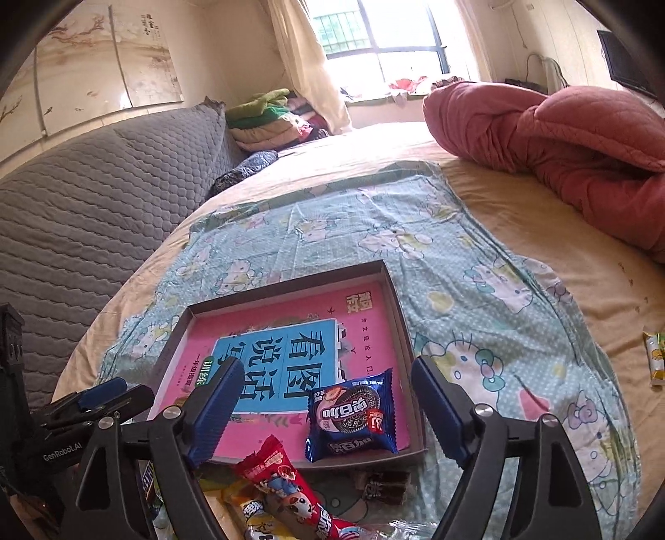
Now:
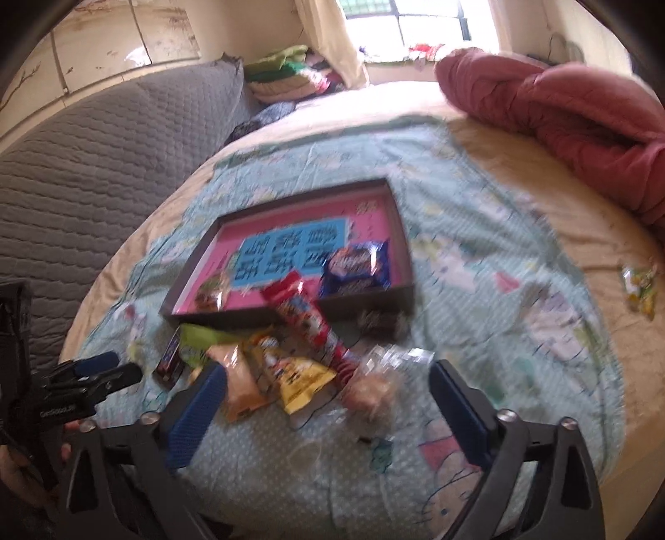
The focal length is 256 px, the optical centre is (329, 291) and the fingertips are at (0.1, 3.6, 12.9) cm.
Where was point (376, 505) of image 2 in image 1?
out of view
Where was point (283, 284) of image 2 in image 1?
[260, 456]
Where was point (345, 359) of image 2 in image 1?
[343, 536]
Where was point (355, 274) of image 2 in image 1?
[351, 431]
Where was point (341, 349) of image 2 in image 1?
[338, 526]
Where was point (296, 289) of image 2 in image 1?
[276, 465]
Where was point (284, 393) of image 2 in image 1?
out of view
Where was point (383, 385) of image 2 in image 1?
out of view
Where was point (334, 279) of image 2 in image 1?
[325, 435]
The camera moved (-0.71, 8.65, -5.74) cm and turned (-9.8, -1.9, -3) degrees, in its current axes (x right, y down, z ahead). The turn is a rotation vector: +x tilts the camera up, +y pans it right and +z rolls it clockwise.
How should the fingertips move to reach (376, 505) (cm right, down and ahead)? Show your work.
In image 1: out of view, so can't triangulate
Depth: about 12.8 cm
Right of the camera: about 3.2 cm
Down from the camera: about 14.8 cm
Offset = (right, down, depth) - fingertips = (3.2, 14.8, 12.8) - (0.1, 3.6, 12.9) = (3.1, 11.2, -0.1) cm
Would closing now pinch that exact spot? no
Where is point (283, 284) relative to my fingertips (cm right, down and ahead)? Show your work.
In image 1: (260, 456)
Lens distortion: too large to triangulate
Depth: about 21.1 cm
Right of the camera = (x - centre x) * depth / focal length = (283 - 329) * 21.1 / 256 = -3.8 cm
Down from the camera = (y - centre y) * depth / focal length = (284 - 291) * 21.1 / 256 = -0.6 cm
Offset = (right, down, depth) - fingertips = (-3.8, -0.6, 21.1) - (0.1, 3.6, 12.9) = (-3.9, -4.2, 8.2) cm
Would closing now pinch that exact spot? no
